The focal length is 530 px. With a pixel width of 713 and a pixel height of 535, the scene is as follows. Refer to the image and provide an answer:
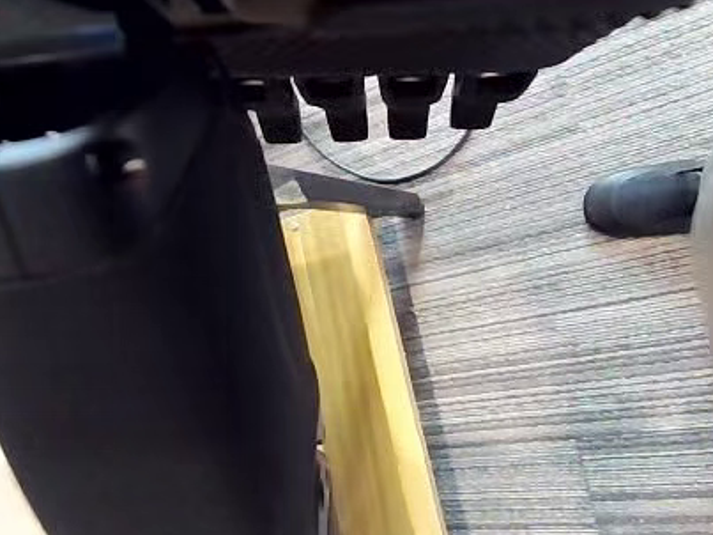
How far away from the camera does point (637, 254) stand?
1.694ft

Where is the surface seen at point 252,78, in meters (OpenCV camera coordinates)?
(-0.014, -0.025, 0.070)

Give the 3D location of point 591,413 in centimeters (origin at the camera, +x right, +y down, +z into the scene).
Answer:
(23.4, 14.4, 54.6)

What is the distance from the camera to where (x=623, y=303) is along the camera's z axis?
525 mm

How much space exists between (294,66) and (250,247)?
2.6cm

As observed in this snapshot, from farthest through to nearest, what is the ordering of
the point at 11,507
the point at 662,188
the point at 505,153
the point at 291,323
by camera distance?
the point at 505,153, the point at 662,188, the point at 11,507, the point at 291,323

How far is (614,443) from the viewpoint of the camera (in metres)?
0.538

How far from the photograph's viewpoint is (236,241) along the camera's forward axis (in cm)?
5.1

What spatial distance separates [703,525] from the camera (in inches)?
20.02

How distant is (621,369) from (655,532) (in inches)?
5.99

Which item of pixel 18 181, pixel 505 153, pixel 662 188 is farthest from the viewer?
pixel 505 153

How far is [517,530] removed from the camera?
0.587 m

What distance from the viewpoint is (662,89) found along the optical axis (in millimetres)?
495

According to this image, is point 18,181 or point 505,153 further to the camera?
point 505,153

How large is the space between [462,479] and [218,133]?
62.4cm

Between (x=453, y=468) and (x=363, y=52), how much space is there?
616mm

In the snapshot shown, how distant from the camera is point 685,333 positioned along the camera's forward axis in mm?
503

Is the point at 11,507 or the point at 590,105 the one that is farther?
the point at 590,105

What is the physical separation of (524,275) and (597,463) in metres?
0.194

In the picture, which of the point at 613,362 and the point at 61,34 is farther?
the point at 613,362

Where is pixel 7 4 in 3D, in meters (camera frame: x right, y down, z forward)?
(-0.031, -0.024, 0.045)

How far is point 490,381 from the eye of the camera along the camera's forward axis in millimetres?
590

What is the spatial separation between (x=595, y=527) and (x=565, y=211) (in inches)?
12.30
